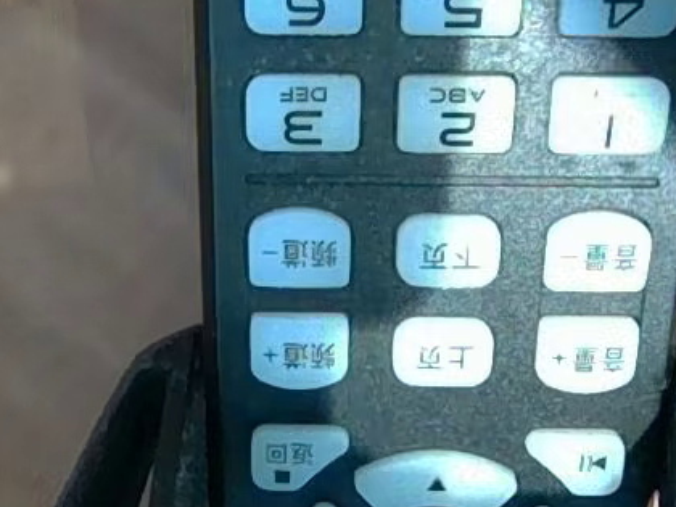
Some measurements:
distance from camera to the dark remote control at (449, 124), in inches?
3.9 inches
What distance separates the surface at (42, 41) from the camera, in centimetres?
14.4 centimetres
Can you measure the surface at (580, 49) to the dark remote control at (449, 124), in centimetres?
1.3 centimetres
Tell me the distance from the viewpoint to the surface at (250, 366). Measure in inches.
4.1 inches
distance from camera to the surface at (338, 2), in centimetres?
9.7 centimetres
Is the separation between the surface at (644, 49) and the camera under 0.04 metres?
nope
